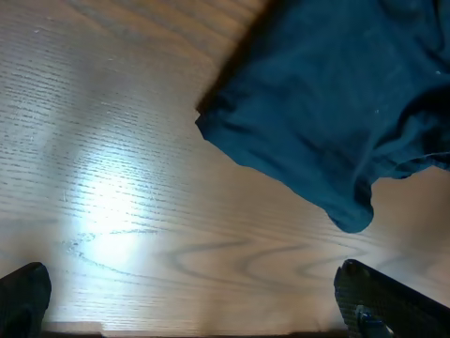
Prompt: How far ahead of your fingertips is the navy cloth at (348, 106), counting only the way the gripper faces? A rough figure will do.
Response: Roughly 0.22 meters ahead of the tips.

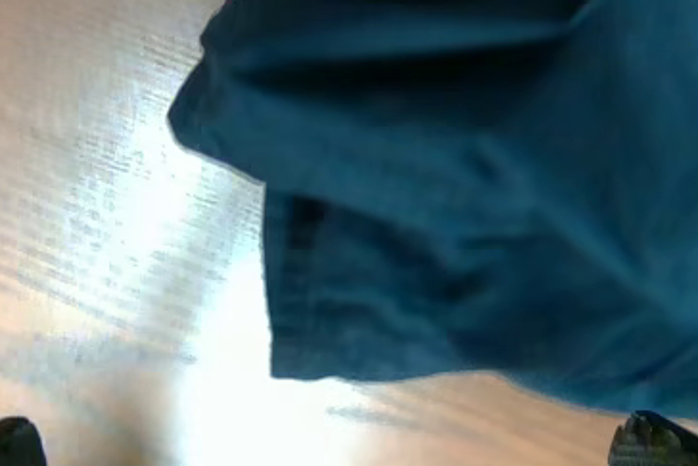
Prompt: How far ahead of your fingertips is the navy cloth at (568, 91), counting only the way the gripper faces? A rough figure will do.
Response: Roughly 0.14 meters ahead of the tips.

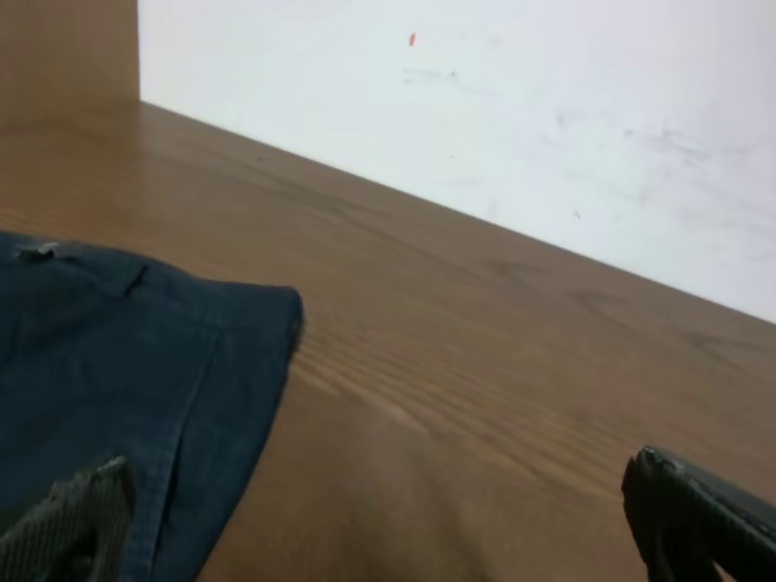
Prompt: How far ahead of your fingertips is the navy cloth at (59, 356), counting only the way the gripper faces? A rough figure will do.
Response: Roughly 0.18 meters ahead of the tips.

